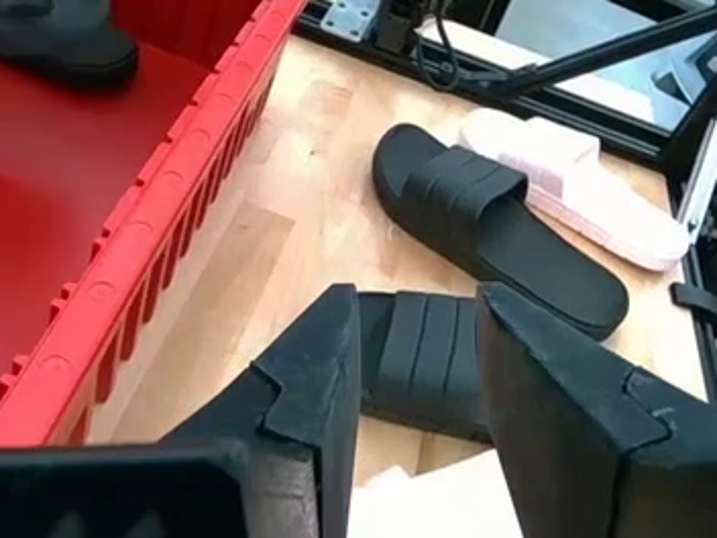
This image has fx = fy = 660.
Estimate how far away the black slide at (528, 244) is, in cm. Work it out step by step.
Actual size: about 25.8 cm
Opposite edges: (377, 145), (625, 308)
Apparent size = sqrt((625 - 377)^2 + (308 - 145)^2) = 297 px
Depth = focal length * actual size / apparent size = 660 * 25.8 / 297 = 57.3 cm
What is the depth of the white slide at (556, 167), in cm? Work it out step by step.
Actual size: about 24.9 cm
Opposite edges: (468, 116), (686, 243)
Apparent size = sqrt((686 - 468)^2 + (243 - 116)^2) = 252 px
Depth = focal length * actual size / apparent size = 660 * 24.9 / 252 = 65.2 cm
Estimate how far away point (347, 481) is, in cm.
8.6
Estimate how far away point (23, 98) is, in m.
0.551
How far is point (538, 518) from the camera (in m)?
0.079
